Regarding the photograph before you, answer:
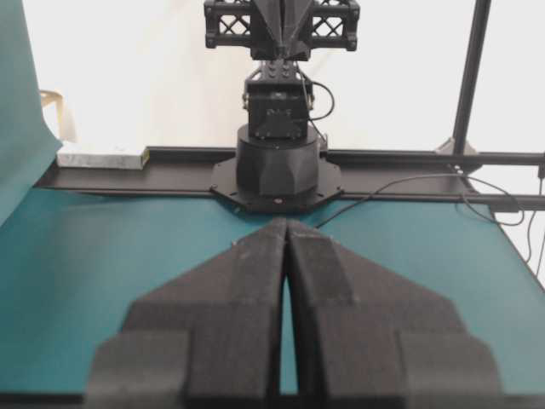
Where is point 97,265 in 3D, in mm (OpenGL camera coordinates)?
(-210, -80, -688)

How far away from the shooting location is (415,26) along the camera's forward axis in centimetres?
112.9

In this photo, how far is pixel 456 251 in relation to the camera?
0.723 metres

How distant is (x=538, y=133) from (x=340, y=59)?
49.2 cm

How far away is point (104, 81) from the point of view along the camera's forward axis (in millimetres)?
1212

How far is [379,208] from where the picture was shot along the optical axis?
837 millimetres

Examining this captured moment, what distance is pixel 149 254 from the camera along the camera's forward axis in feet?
2.335

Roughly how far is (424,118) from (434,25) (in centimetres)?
21.0

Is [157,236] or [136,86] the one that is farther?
[136,86]

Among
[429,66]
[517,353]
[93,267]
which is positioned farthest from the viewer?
[429,66]

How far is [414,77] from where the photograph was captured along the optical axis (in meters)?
1.187

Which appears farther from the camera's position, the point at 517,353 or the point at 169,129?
the point at 169,129

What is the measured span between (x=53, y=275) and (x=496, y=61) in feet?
3.252

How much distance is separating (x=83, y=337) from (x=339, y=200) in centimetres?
44.7

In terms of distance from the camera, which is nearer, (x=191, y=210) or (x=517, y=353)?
(x=517, y=353)

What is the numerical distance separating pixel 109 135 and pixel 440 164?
0.749 meters

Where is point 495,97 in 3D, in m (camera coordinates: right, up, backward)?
(0.519, 0.234, -1.207)

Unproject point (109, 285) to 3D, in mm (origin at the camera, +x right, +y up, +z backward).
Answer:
(-184, -99, -649)

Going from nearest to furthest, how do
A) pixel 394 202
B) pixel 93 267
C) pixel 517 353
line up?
pixel 517 353, pixel 93 267, pixel 394 202

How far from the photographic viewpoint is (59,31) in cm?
116.2

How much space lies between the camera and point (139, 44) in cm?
116.5

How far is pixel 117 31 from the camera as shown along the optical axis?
45.39 inches
